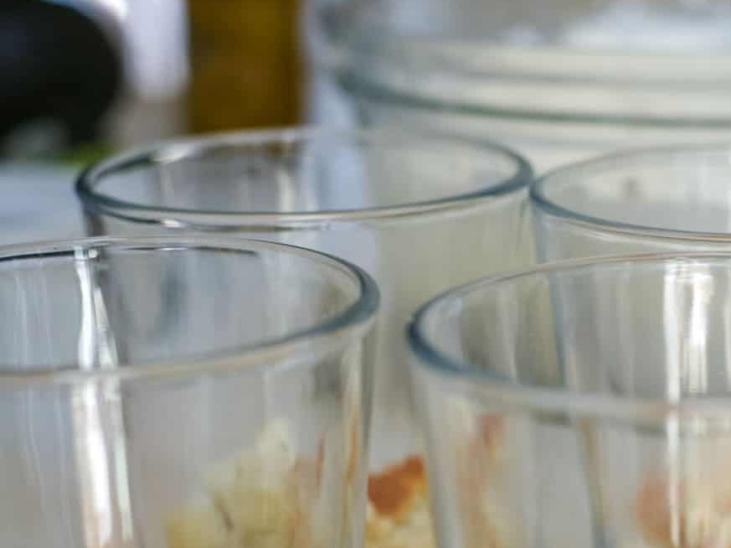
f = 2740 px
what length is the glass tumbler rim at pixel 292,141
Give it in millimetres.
Maybe 83 mm.
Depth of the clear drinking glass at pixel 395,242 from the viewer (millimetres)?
It's about 471 mm away.
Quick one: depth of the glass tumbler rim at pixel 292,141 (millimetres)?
I'd say 526 mm.
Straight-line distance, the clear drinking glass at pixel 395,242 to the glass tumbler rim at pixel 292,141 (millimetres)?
Around 63 mm, point to point.
